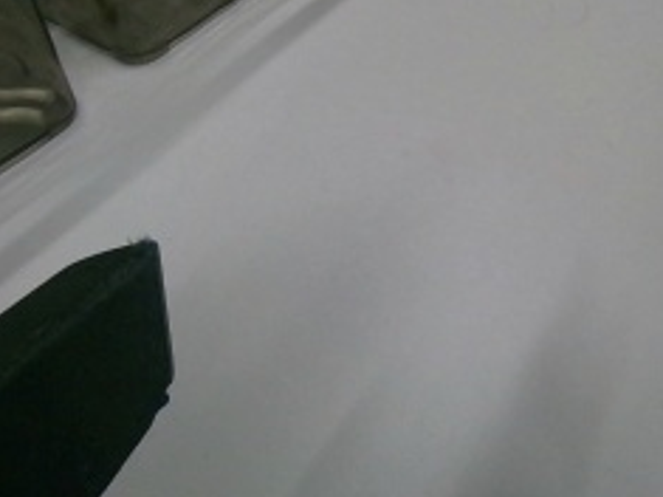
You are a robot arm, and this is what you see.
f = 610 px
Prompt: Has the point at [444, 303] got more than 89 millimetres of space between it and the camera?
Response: Yes.

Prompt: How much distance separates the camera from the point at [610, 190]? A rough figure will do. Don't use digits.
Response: One hundred eighty-two millimetres.

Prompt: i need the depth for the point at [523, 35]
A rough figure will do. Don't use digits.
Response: Two hundred twenty-seven millimetres.

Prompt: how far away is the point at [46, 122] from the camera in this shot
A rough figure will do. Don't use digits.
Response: One hundred ninety-one millimetres.

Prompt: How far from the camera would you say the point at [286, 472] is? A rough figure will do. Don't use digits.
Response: One hundred thirty-six millimetres.

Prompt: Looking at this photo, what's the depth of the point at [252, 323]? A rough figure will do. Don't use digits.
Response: One hundred fifty-six millimetres.

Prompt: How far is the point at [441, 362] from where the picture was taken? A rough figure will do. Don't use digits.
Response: One hundred fifty-one millimetres.

